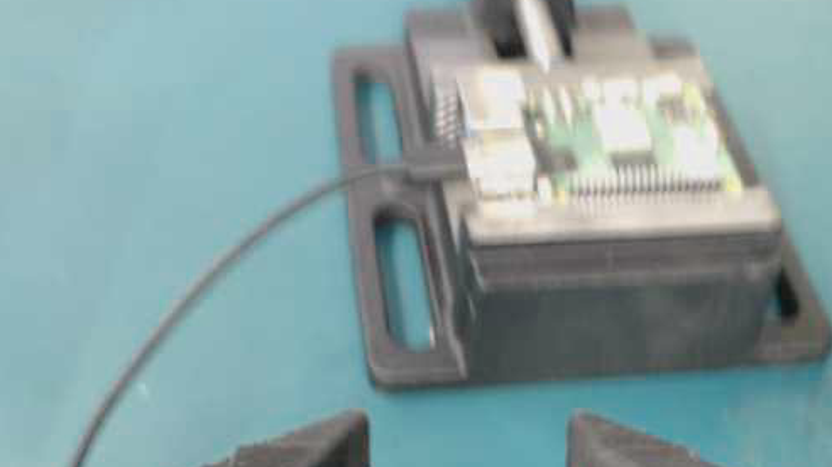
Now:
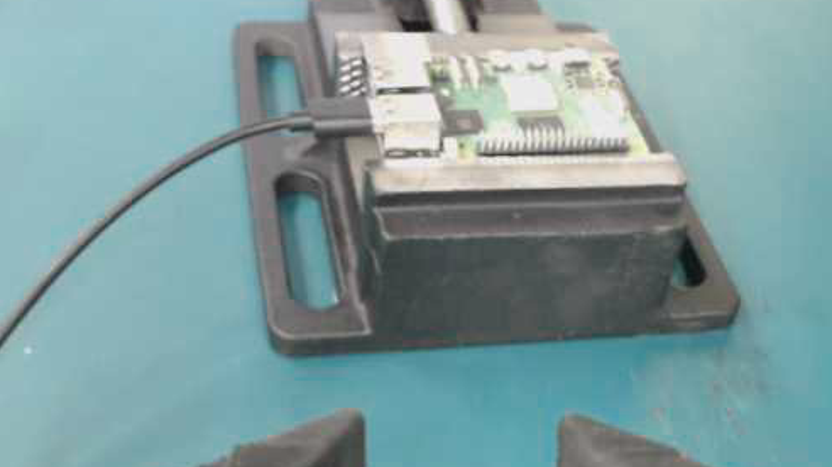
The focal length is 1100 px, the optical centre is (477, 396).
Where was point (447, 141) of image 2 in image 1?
[540, 181]
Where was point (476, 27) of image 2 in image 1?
[570, 52]
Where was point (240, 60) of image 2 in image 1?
[339, 87]
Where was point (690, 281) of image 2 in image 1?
[785, 312]
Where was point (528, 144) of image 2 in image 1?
[621, 182]
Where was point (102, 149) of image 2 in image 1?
[207, 182]
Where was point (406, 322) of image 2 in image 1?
[500, 360]
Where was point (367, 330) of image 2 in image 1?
[462, 367]
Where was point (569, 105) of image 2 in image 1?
[662, 139]
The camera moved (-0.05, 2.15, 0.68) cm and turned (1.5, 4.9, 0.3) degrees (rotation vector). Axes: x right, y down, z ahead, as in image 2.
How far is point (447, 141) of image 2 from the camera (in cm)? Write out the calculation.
Match in image 1: (540, 181)
Lens distortion: small
Corrected for the turn = (540, 181) rotated by (-1.5, -4.9, -0.3) degrees = (445, 211)
Parallax in y = 211 - 141 = 70 px
Pixels from centre = 211 - 396 = -185 px
Depth = (focal length * move down - pixels from centre * move ahead) / parallax = (1100 * 2.15 - (-185) * 0.68) / 70 = (2365 - (-125.8)) / 70 = 2490.8 / 70 = 35.6 cm
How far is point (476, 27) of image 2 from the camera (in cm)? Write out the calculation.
Match in image 1: (570, 52)
Lens distortion: small
Corrected for the turn = (570, 52) rotated by (-1.5, -4.9, -0.3) degrees = (474, 84)
Parallax in y = 84 - 27 = 57 px
Pixels from centre = 84 - 396 = -312 px
Depth = (focal length * move down - pixels from centre * move ahead) / parallax = (1100 * 2.15 - (-312) * 0.68) / 57 = (2365 - (-212.16)) / 57 = 2577.16 / 57 = 45.2 cm
